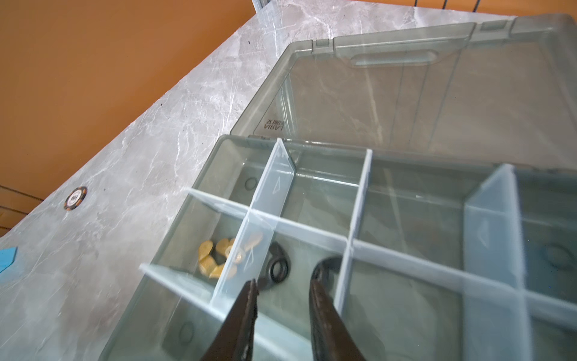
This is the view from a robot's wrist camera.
- Is the arm lined up on the black wing nut @ (276, 265), give or take 0.02 m? Return a boolean.
- False
- The black wing nut @ (276, 265) is how far from the camera?
- 0.172 m.
